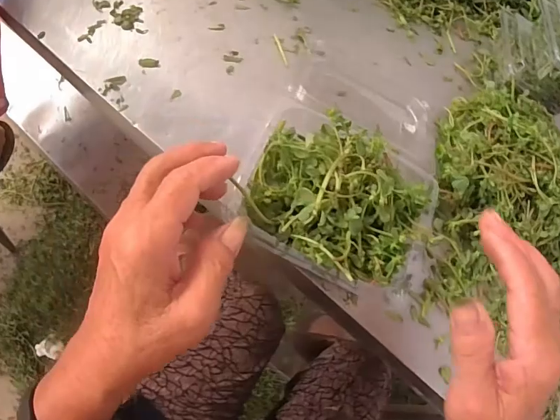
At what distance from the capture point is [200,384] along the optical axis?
16.26 inches

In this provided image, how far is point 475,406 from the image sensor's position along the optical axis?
188 mm

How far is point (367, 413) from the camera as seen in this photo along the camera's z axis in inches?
17.48

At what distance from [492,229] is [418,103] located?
20.6 centimetres

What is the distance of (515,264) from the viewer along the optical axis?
20.1cm

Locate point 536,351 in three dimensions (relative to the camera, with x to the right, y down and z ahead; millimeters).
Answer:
(128, 67, 182)

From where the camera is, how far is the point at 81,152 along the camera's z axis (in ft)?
2.869

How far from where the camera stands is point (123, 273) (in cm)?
19.5

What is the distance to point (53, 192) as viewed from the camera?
964 mm

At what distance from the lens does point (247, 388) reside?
0.444 metres

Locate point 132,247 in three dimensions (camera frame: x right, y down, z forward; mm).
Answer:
(-69, 17, 196)

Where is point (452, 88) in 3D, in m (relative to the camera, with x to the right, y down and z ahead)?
(0.184, -0.131, 0.431)

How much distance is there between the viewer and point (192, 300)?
209 millimetres
